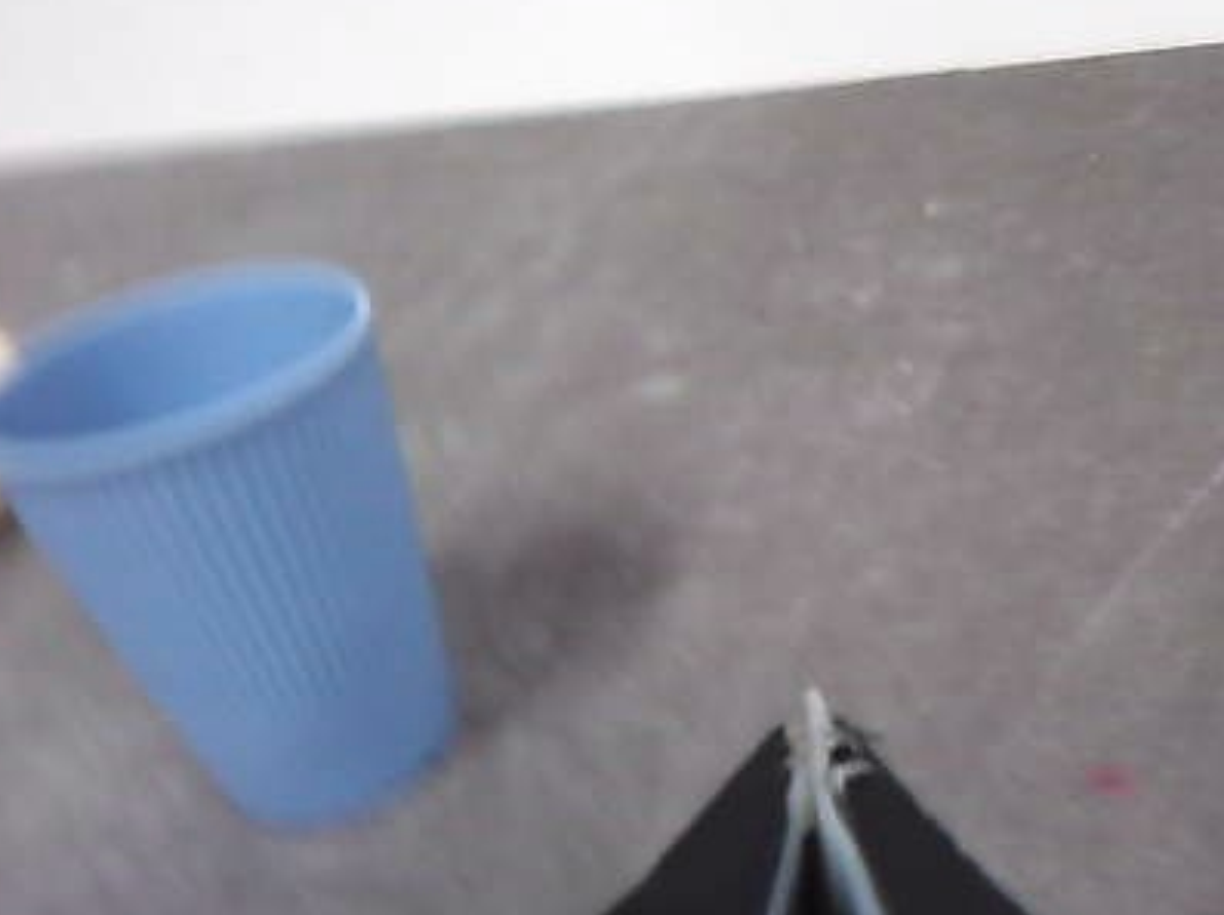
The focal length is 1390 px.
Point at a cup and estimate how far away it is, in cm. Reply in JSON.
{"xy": [226, 531], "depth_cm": 27.2}
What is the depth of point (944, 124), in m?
0.661
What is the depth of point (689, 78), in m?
0.734
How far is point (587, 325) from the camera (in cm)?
53.3
